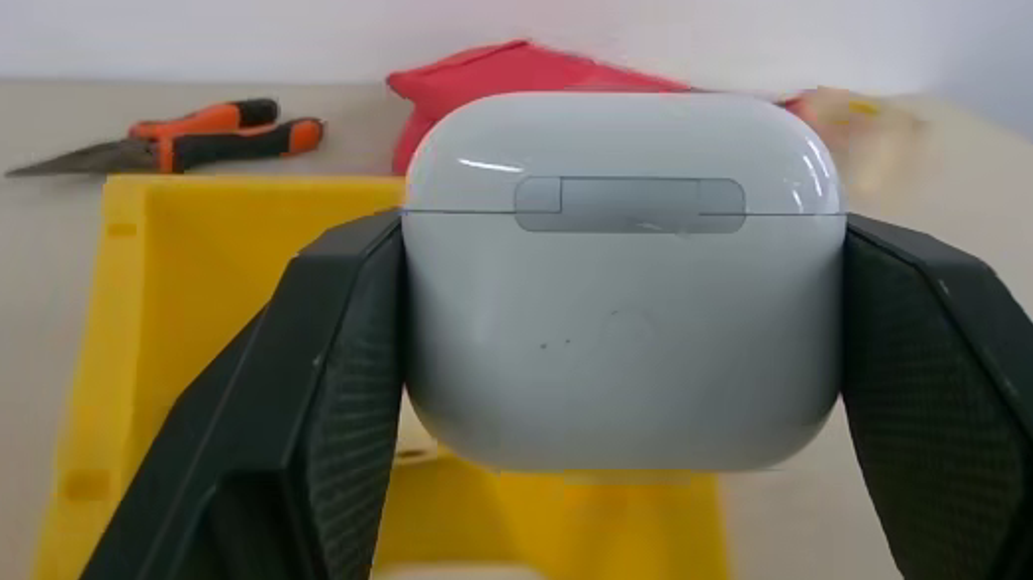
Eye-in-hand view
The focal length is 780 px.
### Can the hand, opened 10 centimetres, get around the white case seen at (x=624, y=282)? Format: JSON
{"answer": true}

